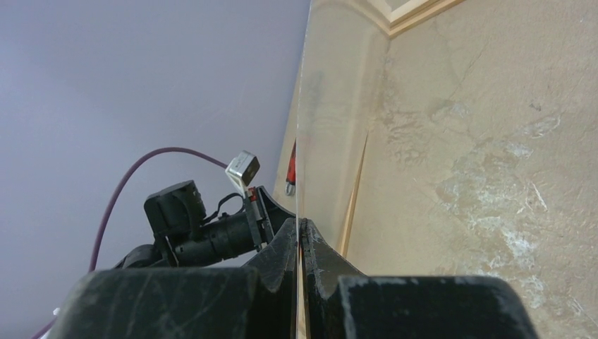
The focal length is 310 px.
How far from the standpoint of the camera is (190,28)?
0.642m

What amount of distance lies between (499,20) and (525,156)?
0.128 metres

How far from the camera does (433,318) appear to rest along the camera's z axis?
3.0 cm

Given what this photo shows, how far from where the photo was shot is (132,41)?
60.6 cm

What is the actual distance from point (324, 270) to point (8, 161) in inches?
28.80

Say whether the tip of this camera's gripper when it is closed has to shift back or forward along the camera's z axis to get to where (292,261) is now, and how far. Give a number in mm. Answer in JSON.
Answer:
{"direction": "back", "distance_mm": 58}

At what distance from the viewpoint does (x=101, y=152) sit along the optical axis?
613 mm

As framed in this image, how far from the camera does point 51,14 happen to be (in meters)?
0.553

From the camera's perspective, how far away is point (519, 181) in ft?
0.754

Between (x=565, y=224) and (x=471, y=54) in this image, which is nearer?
(x=565, y=224)

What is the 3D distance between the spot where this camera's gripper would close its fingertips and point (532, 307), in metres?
0.182

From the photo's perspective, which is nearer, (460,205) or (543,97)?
(543,97)

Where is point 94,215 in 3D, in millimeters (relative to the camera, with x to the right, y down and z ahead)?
(-432, 85, 624)

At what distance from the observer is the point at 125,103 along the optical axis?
2.022 feet

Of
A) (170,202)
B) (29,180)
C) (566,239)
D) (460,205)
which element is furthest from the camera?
(29,180)

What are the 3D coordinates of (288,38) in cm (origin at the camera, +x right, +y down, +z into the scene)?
(-3.8, -32.0, 72.4)

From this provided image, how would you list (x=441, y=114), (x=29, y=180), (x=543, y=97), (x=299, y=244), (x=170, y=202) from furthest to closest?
1. (x=29, y=180)
2. (x=170, y=202)
3. (x=441, y=114)
4. (x=543, y=97)
5. (x=299, y=244)

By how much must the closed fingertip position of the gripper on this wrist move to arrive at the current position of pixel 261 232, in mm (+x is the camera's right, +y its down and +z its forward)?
(-56, 52, 259)

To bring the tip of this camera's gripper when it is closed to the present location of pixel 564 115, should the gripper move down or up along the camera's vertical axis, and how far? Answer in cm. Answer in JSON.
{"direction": "up", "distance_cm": 6.6}

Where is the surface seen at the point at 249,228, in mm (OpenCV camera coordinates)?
(-73, 73, 407)

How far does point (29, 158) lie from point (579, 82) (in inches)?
31.30

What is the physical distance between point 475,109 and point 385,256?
182 millimetres

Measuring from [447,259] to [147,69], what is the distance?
640mm

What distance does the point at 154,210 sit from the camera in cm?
39.5

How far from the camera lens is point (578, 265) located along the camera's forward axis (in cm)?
18.9

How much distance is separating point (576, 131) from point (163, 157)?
2.183 ft

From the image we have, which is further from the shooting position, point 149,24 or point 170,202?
point 149,24
